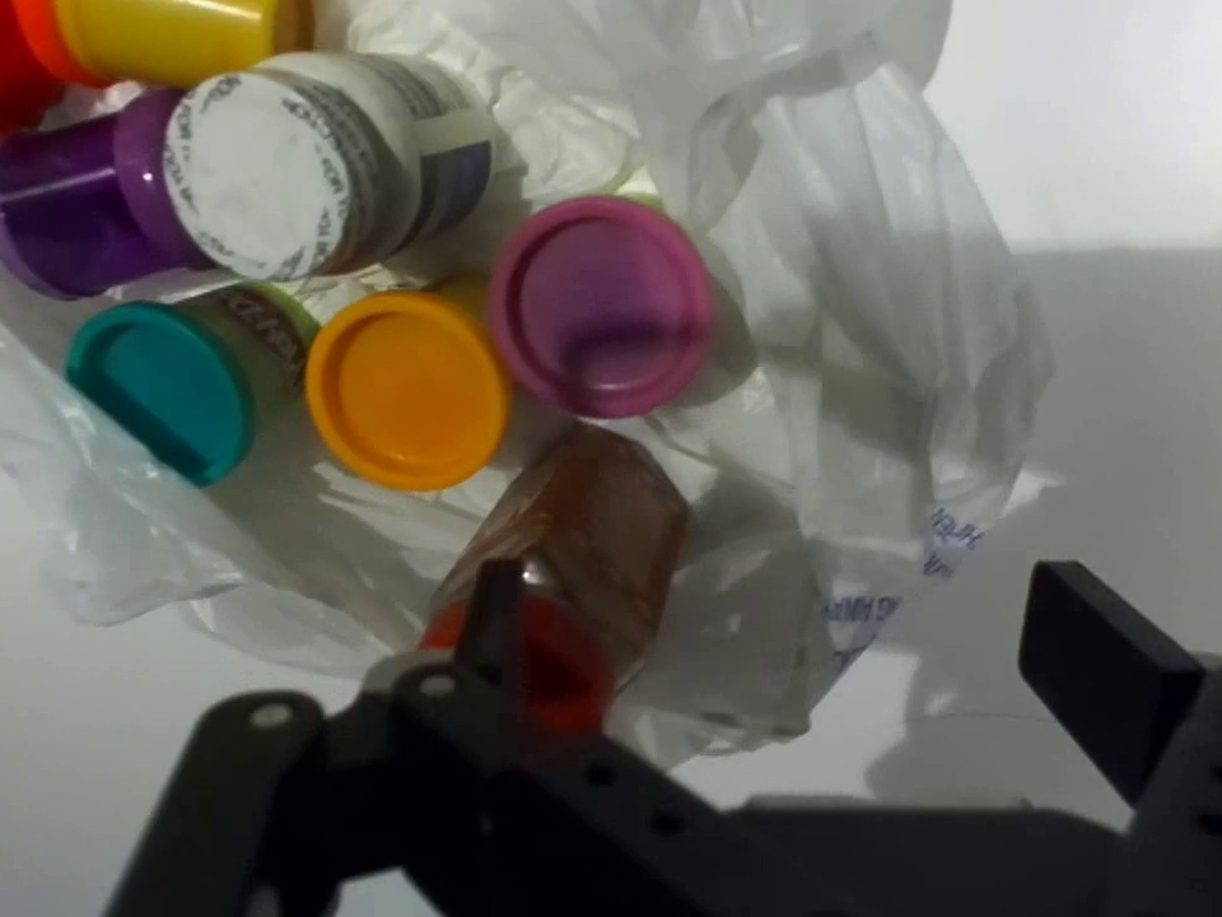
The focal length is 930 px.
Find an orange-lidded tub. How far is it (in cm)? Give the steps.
Pixel: (409, 391)
Endpoints: (374, 295), (440, 489)
Size in pixels = √((440 − 374)² + (489 − 295)²) = 205 px
True size ≈ 5.1 cm
Depth = focal length × true size / size in pixels = 930 × 5.1 / 205 = 23.1 cm
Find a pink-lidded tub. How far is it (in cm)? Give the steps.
Pixel: (603, 306)
Endpoints: (488, 307), (714, 307)
Size in pixels = 714 − 488 = 226 px
True size ≈ 5.2 cm
Depth = focal length × true size / size in pixels = 930 × 5.2 / 226 = 21.4 cm
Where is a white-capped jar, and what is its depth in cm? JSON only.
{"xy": [261, 173], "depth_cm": 18.1}
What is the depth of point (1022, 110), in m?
0.224
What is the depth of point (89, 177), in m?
0.242
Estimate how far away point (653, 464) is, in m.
0.273
